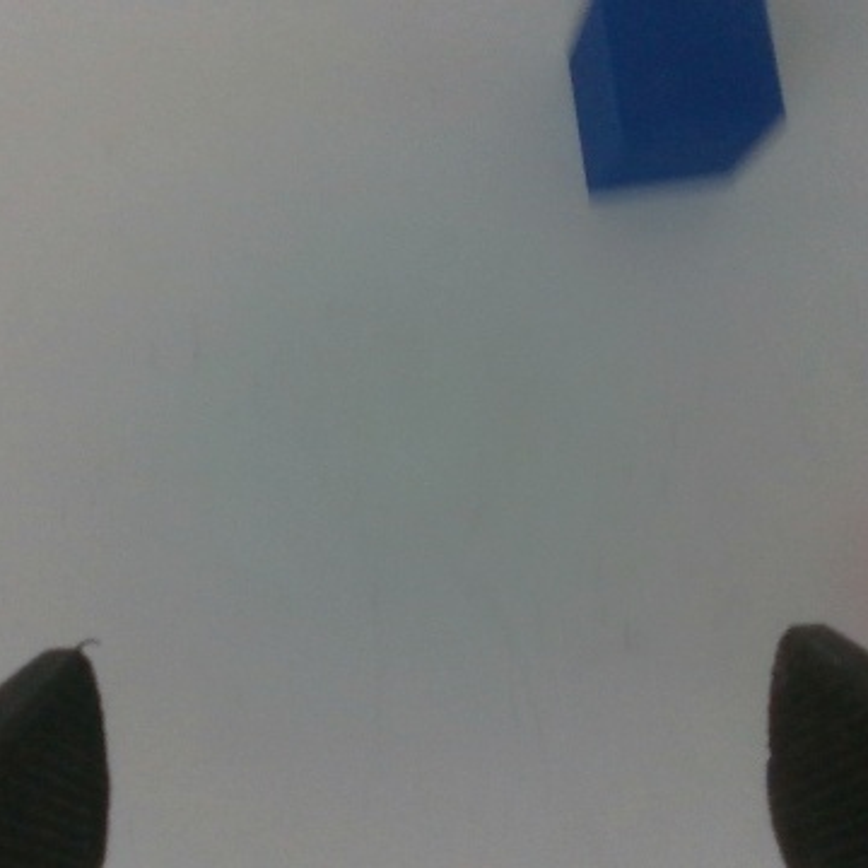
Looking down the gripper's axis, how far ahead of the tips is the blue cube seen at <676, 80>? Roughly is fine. Roughly 24 cm.
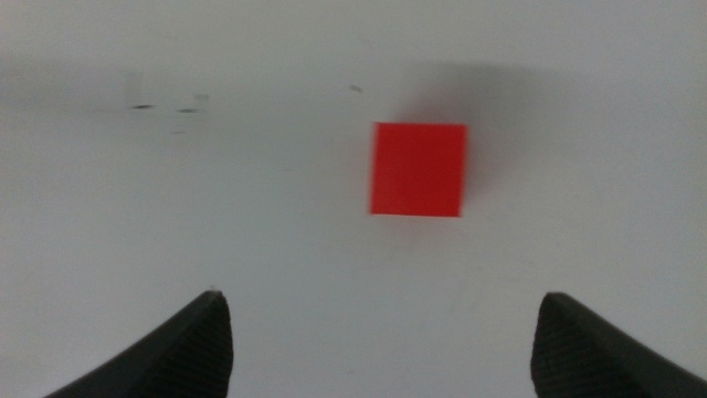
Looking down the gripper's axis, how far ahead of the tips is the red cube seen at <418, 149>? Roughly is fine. Roughly 16 cm.
